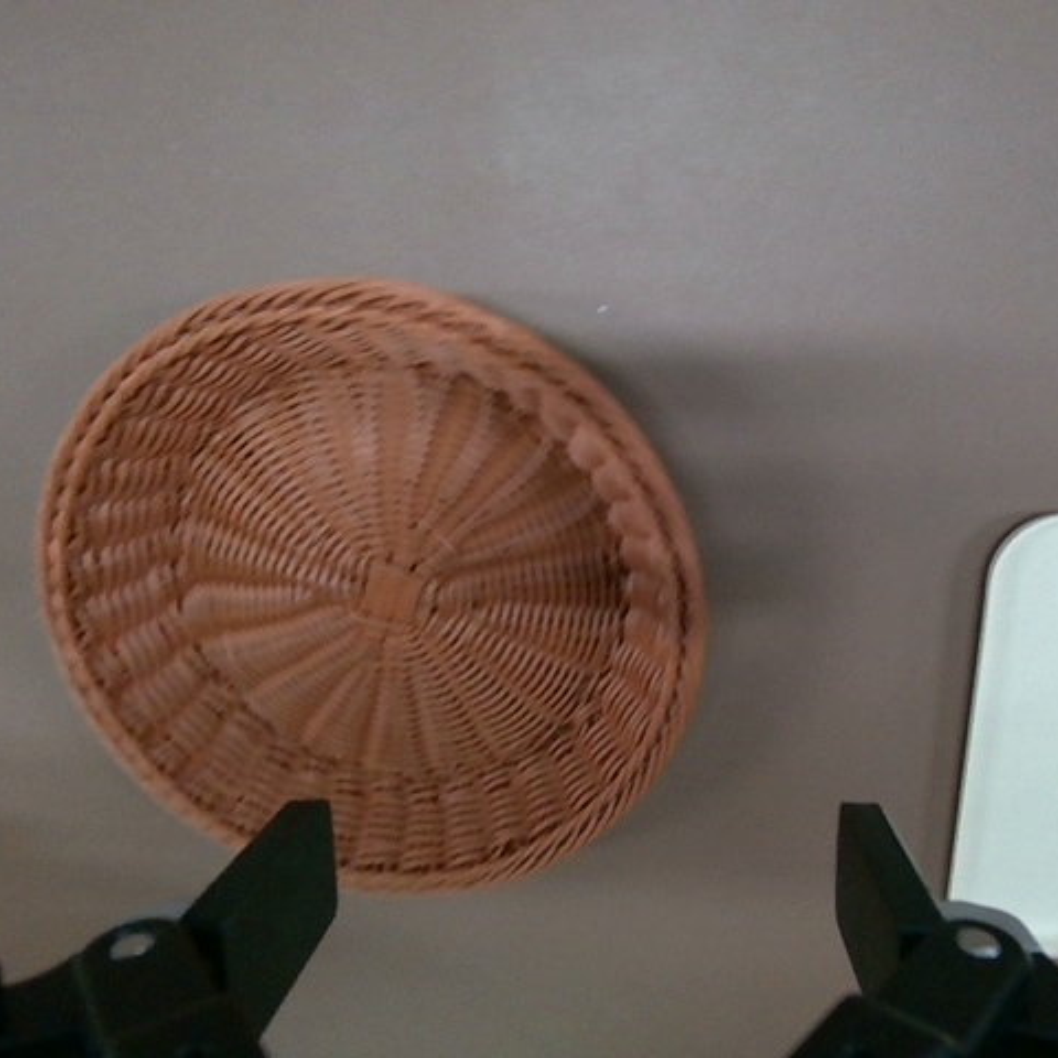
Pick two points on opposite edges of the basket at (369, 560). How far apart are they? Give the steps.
True size ≈ 28.9 cm
Edge pixels: (52, 470), (696, 693)
Size in pixels = sqrt((696 - 52)^2 + (693 - 470)^2) = 682 px
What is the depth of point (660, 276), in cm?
38.0
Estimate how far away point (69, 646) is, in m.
0.38
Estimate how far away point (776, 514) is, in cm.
41.5
